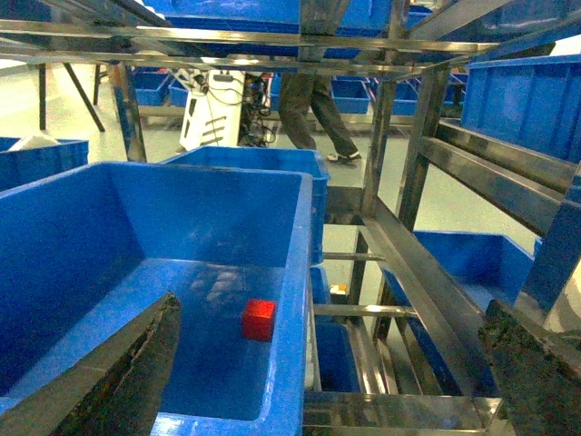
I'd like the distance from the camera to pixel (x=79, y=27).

402 mm

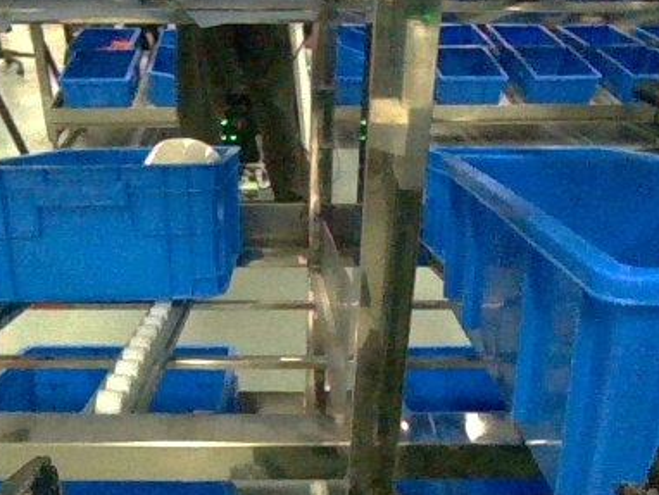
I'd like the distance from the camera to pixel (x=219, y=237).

858 mm

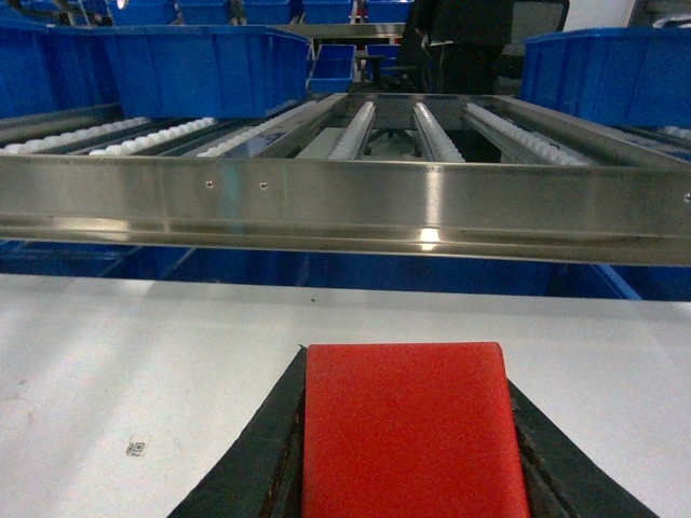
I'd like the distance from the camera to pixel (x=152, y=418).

394 mm

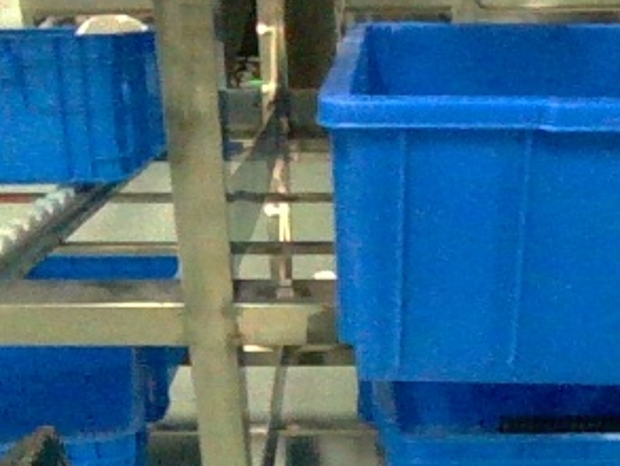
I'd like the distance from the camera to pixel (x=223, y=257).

629 mm

